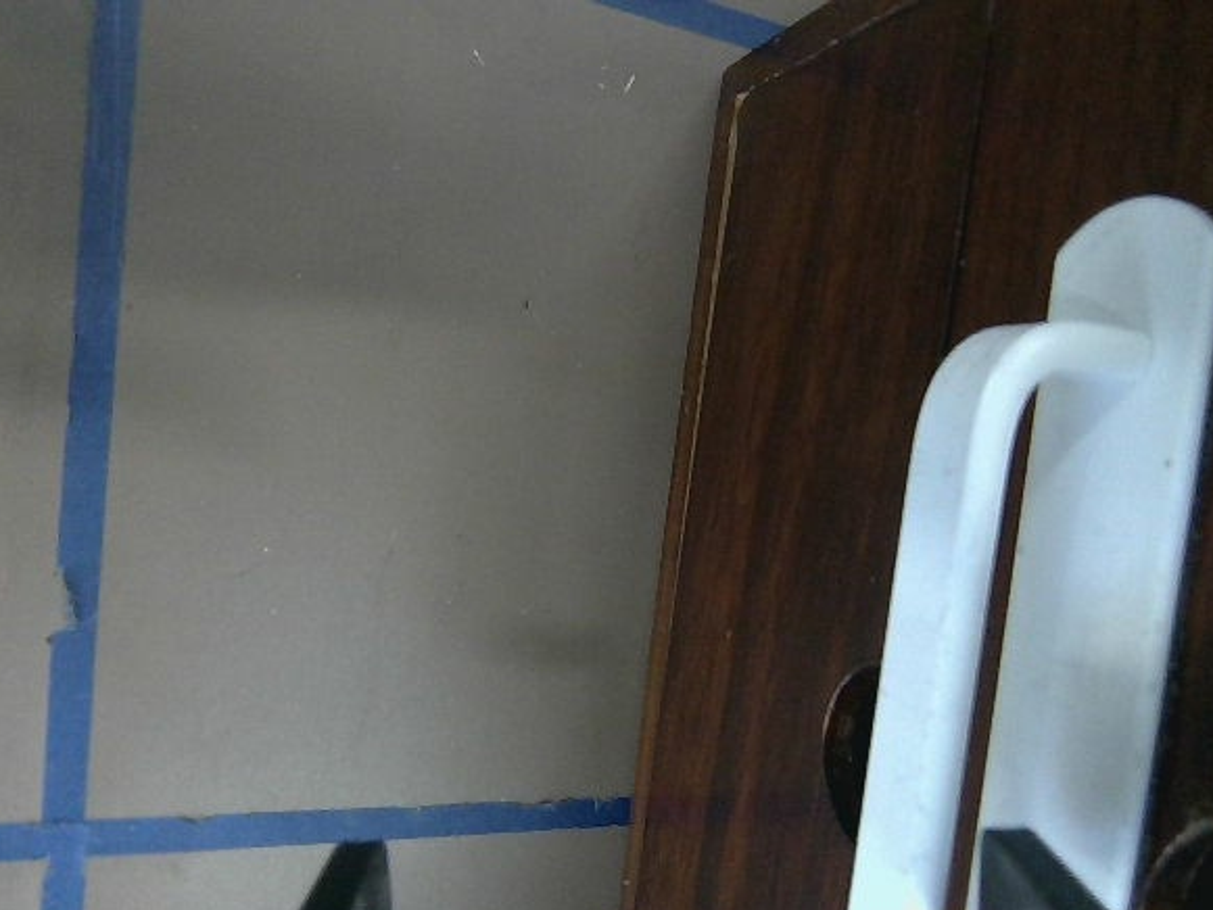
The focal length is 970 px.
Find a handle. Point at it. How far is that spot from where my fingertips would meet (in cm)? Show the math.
Where the fingertips would meet: pixel (678, 857), depth ≈ 16.0 cm
Handle: pixel (1118, 364), depth ≈ 14.4 cm
Ahead = object depth − fingertip depth = 14.4 − 16.0 = -1.6 cm
Right of the fingertips ≈ 6.4 cm
Down from the fingertips ≈ -8.0 cm
Total distance = √(ahead² + right² + down²) = √((-1.6)² + 6.4² + (-8.0)²) = 10.4 cm
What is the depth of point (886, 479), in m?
0.21
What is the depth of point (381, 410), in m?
0.27
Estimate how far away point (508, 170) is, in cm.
27.3
